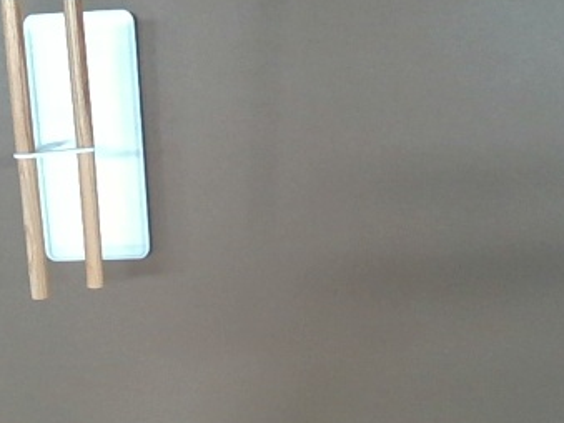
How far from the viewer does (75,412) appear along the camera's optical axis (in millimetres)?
675

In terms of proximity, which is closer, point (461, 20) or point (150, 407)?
point (461, 20)

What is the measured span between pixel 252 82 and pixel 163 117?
9.2 cm

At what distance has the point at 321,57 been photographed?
622mm

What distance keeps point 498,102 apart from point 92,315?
1.496ft

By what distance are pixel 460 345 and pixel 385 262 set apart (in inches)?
4.68

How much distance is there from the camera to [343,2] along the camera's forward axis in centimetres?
61.4

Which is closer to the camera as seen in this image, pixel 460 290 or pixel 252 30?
pixel 252 30

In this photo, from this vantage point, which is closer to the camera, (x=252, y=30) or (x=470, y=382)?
(x=252, y=30)

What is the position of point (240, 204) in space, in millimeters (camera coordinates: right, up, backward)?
(-42, 7, -643)

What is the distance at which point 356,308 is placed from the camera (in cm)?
66.4

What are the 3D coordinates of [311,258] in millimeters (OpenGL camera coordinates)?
(29, -48, -654)

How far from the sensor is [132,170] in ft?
2.054

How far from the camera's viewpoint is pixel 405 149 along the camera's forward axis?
0.639 meters

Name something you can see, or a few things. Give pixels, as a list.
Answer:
- rack (75, 144)

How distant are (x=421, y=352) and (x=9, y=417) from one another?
44.8 centimetres

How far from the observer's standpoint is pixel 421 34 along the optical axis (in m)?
0.621

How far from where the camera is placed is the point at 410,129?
0.636 m
